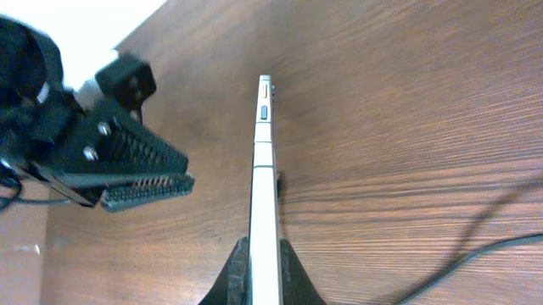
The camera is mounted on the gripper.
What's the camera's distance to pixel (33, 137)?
17.5 cm

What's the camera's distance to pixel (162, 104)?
47.3 cm

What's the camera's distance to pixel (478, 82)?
20.4 cm

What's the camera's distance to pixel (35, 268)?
69.4 cm

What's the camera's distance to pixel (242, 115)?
35.2 cm

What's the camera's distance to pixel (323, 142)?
27.5 cm

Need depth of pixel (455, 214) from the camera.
20.1 cm

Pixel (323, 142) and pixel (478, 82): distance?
13.2 cm

